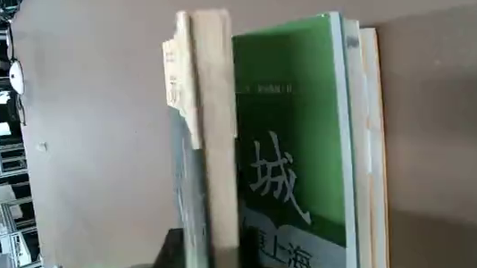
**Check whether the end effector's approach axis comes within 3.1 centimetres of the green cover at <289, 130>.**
no

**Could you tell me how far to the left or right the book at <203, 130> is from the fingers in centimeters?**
0.2 centimetres left

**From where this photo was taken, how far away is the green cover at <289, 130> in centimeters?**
18.8 centimetres

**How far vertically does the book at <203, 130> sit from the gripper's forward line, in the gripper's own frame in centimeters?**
5.4 centimetres up

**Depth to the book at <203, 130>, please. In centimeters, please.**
12.7 centimetres

